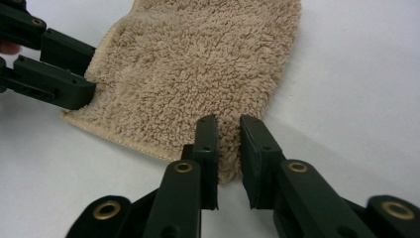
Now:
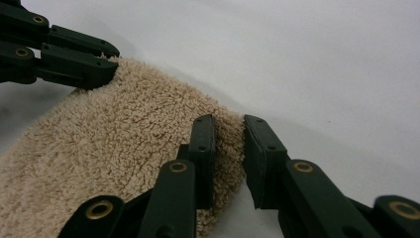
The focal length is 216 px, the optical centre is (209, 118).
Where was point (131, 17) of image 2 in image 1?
out of view
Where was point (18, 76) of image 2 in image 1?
moved
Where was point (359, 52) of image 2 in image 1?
out of view
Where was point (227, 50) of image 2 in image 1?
out of view
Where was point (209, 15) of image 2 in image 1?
out of view
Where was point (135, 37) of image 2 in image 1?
out of view
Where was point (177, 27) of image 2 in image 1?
out of view
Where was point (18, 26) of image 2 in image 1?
moved
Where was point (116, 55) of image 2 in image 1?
moved
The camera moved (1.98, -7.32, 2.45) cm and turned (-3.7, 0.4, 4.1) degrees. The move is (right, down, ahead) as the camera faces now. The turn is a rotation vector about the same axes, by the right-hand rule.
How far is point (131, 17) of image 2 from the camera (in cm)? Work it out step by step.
Match in image 1: out of view, so can't triangulate
Depth by eye ≈ 18.1 cm
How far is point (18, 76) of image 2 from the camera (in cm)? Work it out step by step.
Match in image 1: it moved, so can't triangulate
Depth by eye ≈ 11.6 cm
